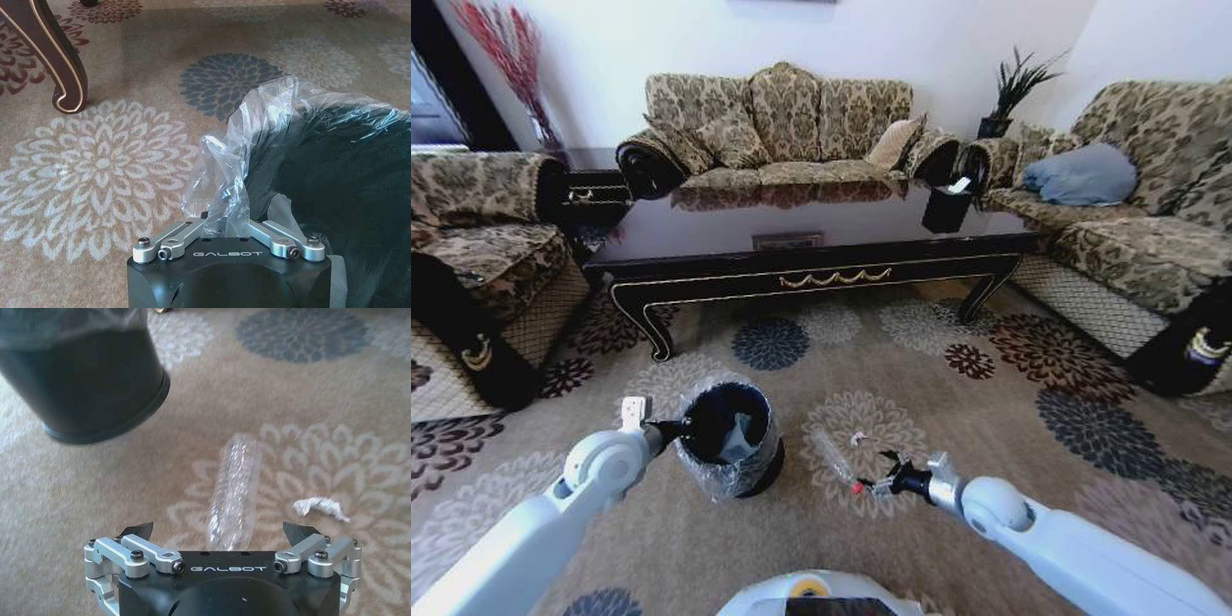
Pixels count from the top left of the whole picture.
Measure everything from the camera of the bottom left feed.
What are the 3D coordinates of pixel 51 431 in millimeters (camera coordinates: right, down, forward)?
(-241, -48, 429)

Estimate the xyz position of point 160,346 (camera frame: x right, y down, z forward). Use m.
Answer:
(-0.131, -0.337, 0.800)

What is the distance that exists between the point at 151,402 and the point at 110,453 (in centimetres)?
15.2

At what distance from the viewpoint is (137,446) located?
0.521 metres

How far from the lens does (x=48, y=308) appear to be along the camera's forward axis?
28.0 cm

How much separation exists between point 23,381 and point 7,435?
1.020 feet

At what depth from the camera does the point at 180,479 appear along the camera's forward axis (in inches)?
18.08

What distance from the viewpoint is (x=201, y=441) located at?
51.6 centimetres

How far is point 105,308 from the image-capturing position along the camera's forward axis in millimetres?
309

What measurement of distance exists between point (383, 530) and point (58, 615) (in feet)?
1.415

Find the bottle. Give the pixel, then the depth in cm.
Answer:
(233, 490), 36.9 cm

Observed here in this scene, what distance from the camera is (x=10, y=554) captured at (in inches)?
15.43

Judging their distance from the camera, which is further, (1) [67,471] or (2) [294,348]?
(2) [294,348]

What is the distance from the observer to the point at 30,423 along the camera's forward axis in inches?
23.67

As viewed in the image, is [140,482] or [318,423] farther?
[318,423]

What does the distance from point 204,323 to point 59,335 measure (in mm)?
673

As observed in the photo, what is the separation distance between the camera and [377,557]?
34.4 cm

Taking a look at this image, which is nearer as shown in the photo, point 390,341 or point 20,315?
point 20,315
